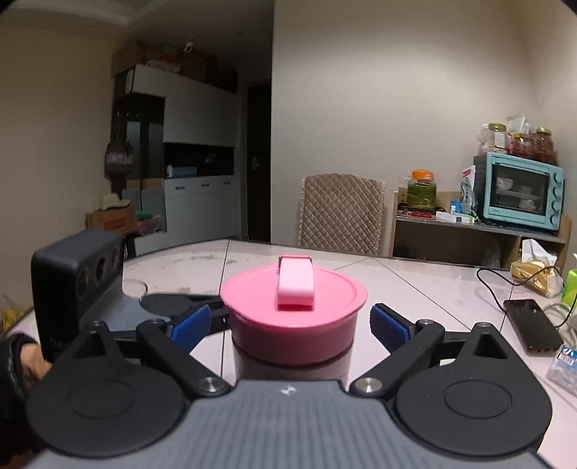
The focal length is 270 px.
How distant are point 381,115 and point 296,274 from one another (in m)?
1.330

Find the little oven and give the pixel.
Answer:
[519, 189]

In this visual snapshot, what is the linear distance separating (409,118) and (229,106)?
2311 millimetres

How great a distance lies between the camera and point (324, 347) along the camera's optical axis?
0.132 m

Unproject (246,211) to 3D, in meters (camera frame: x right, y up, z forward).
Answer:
(-0.541, 0.397, 3.315)

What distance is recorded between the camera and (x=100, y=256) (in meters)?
0.129

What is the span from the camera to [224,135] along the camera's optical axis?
2842mm

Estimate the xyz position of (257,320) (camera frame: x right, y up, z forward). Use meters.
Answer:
(-0.016, -0.037, 0.127)

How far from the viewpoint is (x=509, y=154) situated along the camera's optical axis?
805mm

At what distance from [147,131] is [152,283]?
2271mm

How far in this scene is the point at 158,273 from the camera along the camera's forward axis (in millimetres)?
524

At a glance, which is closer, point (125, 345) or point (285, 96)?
point (125, 345)

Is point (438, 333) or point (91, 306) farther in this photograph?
point (91, 306)

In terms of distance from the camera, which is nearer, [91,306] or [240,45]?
[91,306]

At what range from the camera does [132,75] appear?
1597 millimetres

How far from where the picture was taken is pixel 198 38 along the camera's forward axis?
6.042 ft

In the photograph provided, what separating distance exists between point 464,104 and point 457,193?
0.476 metres

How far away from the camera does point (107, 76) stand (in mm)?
1605
